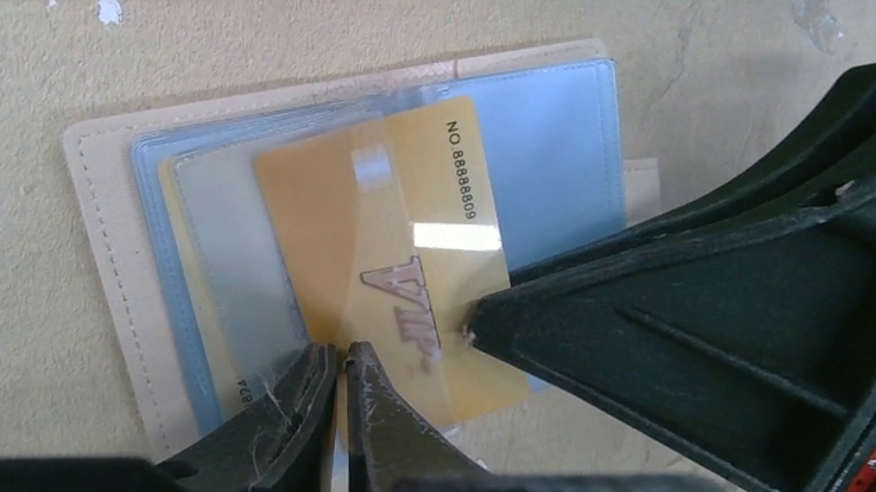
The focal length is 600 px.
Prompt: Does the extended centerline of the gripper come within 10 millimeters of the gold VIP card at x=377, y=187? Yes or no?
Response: No

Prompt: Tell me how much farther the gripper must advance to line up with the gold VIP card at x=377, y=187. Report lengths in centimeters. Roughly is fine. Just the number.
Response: 3

